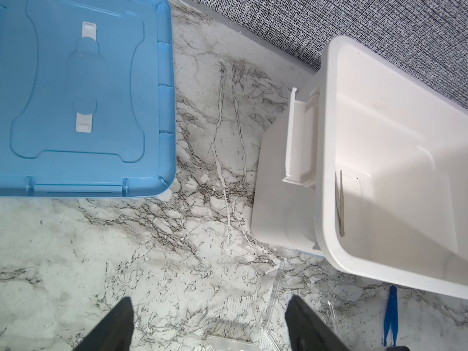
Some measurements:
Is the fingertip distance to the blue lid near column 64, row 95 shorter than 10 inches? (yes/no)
No.
